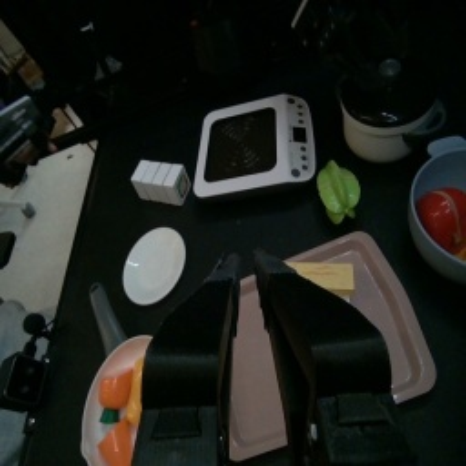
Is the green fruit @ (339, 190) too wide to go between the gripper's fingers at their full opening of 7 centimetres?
no
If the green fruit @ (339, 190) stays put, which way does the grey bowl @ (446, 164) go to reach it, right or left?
left
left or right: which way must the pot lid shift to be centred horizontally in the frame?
left
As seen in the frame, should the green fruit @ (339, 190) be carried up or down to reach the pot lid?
up
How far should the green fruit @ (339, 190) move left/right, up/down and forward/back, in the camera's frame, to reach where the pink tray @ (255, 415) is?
11.0 centimetres left / 18.3 centimetres down / 6.4 centimetres back
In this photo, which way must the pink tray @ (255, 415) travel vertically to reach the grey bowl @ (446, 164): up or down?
up
